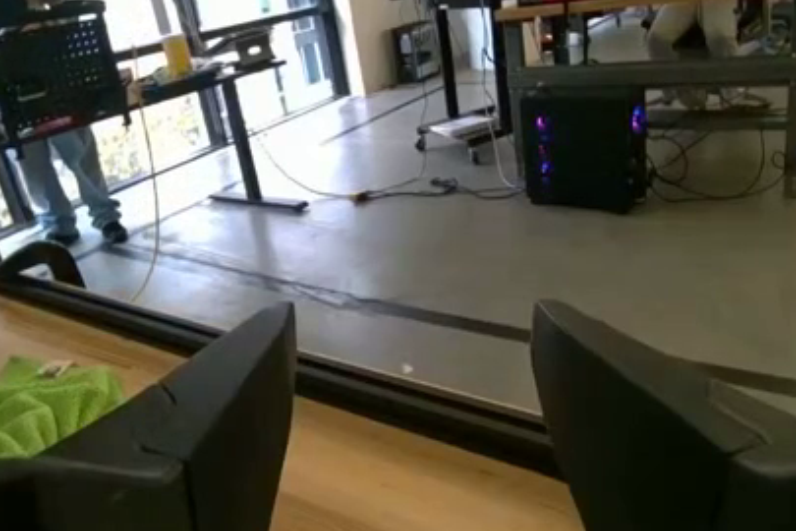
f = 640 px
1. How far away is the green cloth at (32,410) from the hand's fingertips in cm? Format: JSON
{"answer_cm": 35.8}
